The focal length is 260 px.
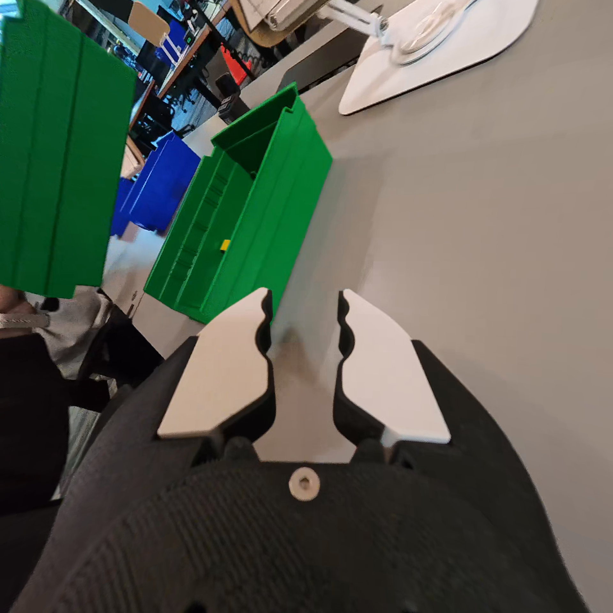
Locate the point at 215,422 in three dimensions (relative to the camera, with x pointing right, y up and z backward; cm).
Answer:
(-2.3, -2.9, -6.5)

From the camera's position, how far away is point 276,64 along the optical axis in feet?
2.126

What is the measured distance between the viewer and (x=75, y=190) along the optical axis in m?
0.290

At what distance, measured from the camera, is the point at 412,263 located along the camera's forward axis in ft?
0.781

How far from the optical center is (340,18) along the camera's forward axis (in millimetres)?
315

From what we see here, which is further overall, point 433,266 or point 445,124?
point 445,124

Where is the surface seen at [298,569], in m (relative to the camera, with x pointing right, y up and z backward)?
(-0.001, -0.041, -0.040)

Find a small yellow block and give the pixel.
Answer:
[225,245]

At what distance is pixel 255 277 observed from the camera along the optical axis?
0.978ft

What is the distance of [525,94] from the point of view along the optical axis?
22.3 cm

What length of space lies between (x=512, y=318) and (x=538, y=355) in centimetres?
2.8

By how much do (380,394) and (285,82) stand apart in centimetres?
73.2

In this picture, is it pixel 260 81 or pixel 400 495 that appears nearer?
pixel 400 495

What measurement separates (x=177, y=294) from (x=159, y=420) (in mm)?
407

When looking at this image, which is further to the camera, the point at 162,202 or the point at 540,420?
the point at 162,202

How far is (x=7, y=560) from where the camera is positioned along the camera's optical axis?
0.873 ft

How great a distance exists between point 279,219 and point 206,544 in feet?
0.995

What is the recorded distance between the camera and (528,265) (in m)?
0.182
